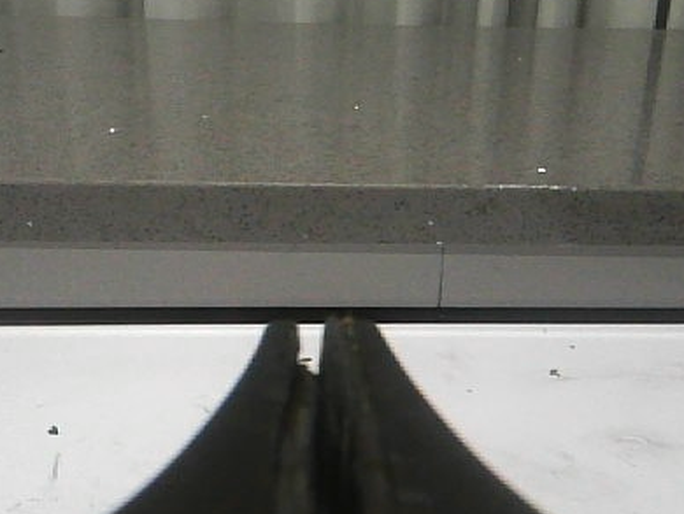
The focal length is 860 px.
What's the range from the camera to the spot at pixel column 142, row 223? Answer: approx. 527 mm
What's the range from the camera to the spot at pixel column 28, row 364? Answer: approx. 506 mm
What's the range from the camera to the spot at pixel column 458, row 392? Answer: approx. 495 mm
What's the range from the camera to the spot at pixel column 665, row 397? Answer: approx. 498 mm
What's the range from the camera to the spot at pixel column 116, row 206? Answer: approx. 520 mm
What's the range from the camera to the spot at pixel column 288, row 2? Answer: approx. 1109 mm
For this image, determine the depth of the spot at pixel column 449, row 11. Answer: approx. 1150 mm
